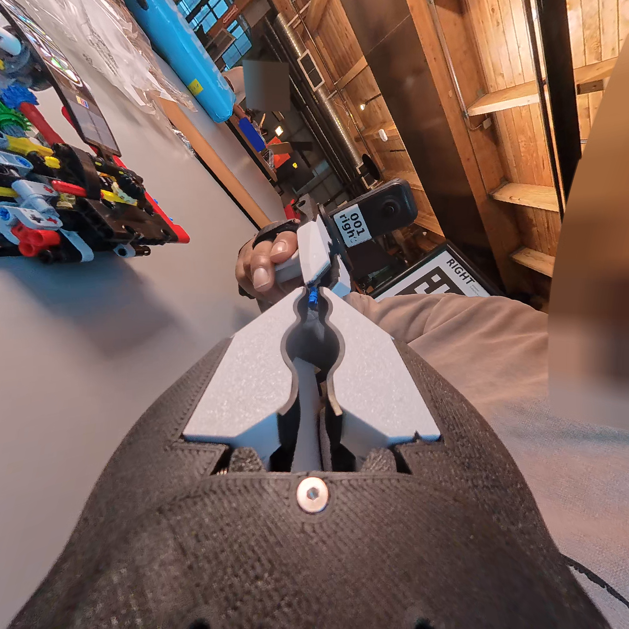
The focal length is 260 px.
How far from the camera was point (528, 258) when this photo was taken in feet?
13.79

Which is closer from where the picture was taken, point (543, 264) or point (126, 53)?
point (126, 53)

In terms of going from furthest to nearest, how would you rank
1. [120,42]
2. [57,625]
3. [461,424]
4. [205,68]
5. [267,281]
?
1. [205,68]
2. [120,42]
3. [267,281]
4. [461,424]
5. [57,625]

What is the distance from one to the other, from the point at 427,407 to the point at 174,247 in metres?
0.28

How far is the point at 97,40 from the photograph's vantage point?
0.29m

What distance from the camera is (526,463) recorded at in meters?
0.22

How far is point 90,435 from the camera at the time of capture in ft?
0.37

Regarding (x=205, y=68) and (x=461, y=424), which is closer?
(x=461, y=424)

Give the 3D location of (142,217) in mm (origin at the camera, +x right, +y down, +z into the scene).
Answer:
(-103, -59, 159)

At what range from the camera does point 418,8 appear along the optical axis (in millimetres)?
2879

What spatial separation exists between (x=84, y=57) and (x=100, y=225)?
1.411 feet

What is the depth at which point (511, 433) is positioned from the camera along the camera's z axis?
238 millimetres

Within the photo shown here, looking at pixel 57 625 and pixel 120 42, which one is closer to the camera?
pixel 57 625

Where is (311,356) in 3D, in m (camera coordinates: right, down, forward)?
(-0.004, 0.063, 0.392)

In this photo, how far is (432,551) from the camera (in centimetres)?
4.3

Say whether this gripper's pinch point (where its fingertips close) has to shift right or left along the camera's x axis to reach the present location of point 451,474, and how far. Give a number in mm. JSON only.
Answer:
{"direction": "right", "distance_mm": 30}

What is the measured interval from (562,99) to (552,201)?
131.5cm

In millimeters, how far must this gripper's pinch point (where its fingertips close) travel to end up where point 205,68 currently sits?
1064

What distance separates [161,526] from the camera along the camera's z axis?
0.150 ft

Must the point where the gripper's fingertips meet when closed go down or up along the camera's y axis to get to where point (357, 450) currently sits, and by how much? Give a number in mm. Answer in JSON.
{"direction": "down", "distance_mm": 51}

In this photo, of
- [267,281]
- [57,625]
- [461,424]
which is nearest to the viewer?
[57,625]

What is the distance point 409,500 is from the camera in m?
0.05

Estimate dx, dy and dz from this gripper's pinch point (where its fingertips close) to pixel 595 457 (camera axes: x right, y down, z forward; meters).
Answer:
(0.221, 0.127, 0.055)

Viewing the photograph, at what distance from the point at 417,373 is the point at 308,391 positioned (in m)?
0.26

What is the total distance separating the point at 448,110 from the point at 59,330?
4.58 meters

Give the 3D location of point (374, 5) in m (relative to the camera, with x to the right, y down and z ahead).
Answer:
(0.709, -3.622, 3.096)

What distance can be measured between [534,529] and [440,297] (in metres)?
0.43
